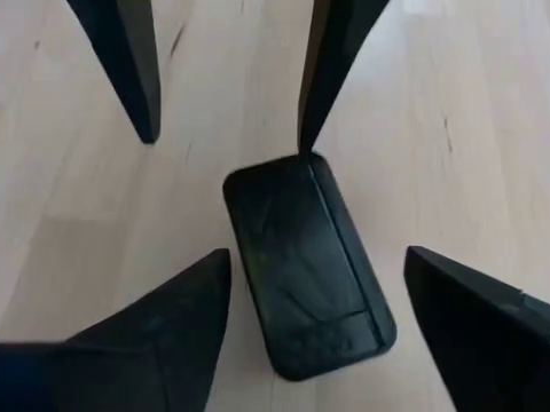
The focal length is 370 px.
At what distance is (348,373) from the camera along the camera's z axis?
0.155 meters

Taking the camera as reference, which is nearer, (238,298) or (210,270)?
(210,270)

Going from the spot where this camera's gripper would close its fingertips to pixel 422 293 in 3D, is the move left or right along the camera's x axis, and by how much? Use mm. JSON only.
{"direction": "right", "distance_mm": 26}

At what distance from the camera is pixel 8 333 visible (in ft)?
0.537

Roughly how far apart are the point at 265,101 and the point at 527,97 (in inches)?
6.06

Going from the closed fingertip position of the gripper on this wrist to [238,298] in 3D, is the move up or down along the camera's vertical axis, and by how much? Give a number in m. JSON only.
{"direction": "down", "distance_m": 0.023}

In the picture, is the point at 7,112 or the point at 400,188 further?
the point at 7,112

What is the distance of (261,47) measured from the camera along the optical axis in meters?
0.233

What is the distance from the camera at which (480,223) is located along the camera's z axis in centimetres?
18.2

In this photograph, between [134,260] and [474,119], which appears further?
[474,119]

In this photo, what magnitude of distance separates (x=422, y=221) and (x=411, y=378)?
0.073 m

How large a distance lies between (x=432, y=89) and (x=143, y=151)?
0.170 m

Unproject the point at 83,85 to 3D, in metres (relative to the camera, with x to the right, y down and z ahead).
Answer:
(-0.115, -0.072, 0.222)

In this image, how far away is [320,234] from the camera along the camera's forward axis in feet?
0.350

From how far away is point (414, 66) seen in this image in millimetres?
225

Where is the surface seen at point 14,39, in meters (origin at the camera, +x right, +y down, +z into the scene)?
(-0.167, -0.107, 0.239)

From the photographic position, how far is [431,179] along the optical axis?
0.633ft

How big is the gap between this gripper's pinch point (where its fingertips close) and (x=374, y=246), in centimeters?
7.8

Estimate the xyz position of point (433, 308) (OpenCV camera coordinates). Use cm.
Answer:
(3.8, 2.5, 8.9)

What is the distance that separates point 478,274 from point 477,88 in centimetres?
17.4

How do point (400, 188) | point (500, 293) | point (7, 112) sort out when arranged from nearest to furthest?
1. point (500, 293)
2. point (400, 188)
3. point (7, 112)

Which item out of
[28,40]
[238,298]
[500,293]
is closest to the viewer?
[500,293]

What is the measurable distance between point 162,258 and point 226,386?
2.54 inches

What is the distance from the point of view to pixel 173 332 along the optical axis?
0.065 m

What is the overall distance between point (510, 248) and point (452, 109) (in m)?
0.085

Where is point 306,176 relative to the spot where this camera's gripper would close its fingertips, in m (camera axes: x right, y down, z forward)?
(-0.002, -0.027, 0.004)

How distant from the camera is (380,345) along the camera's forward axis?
9.6 centimetres
